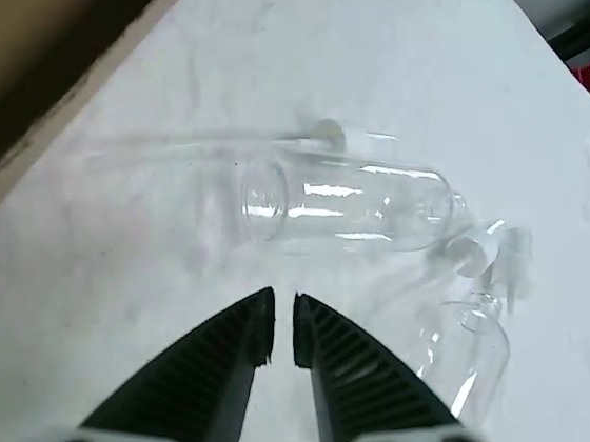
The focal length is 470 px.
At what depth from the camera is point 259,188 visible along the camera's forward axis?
0.20 meters

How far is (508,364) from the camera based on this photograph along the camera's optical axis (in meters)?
0.27

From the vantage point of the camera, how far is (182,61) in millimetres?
201

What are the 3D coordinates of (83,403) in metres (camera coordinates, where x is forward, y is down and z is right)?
(0.147, 0.056, -0.065)

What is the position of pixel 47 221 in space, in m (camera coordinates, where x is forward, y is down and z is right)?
(0.156, 0.000, -0.080)

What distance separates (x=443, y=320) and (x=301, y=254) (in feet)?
0.30

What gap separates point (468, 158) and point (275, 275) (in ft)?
0.55

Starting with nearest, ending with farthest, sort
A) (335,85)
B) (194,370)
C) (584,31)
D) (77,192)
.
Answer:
1. (194,370)
2. (77,192)
3. (335,85)
4. (584,31)

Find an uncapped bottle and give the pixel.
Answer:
(346, 201)

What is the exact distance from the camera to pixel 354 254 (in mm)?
225

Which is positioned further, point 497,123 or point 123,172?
point 497,123

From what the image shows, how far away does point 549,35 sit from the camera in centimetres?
206.2

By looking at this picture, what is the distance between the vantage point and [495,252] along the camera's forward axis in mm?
262

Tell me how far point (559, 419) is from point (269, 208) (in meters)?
0.22

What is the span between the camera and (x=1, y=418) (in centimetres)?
13.5

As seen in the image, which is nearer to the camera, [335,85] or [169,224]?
[169,224]

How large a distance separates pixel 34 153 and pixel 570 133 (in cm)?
40.0

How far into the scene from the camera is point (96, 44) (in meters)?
0.18
